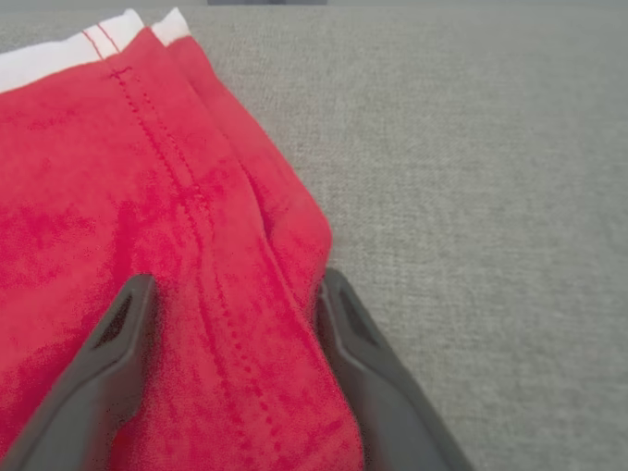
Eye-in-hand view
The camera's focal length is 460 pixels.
Q: the spot at pixel [409, 16] further from lens than the spot at pixel [493, 104]
True or false?
A: true
Q: Could you estimate how far the spot at pixel [463, 137] is from the camera? Roughly is fine.
A: 5 inches
Q: Find the distance between the spot at pixel [388, 76] and the camera. Roughly is fine.
A: 6 inches
Q: What is the direct line distance between the spot at pixel [463, 137] and the spot at pixel [409, 16]? Roughly is fine.
A: 2 inches
Q: Depth of the spot at pixel [522, 204] from the viewer? Roughly is fine.
A: 4 inches
Q: The spot at pixel [356, 117] — depth? Roughly is fine.
A: 5 inches
